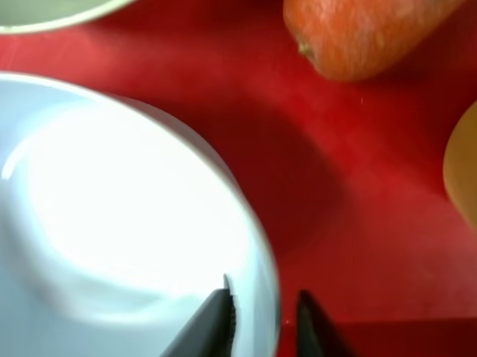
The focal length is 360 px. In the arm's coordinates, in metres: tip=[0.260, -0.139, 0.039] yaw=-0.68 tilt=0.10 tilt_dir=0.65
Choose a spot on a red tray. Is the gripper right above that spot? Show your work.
Red tray: pixel (330, 146)
Going straight down, the gripper lands at: (260, 222)
Offset right in the picture ≈ 0.025 m
Offset up in the picture ≈ 0.030 m
Picture right, in the arm's axes = (cos(yaw), sin(yaw)) = (cos(-0.68), sin(-0.68)) = (0.778, -0.629)
Picture up, in the arm's axes = (-sin(yaw), cos(yaw)) = (0.629, 0.778)
Move = offset right × picture right + offset up × picture up = 0.025 × (0.778, -0.629) + 0.030 × (0.629, 0.778) = (0.038, 0.008) m
Goal = tip + move = (0.260, -0.139) + (0.038, 0.008) = (0.298, -0.131) m
Distance to move = √(0.038² + 0.008²) = 0.039 m
Lined up (within 0.02 m)? 0.039 ≥ 0.02, so no
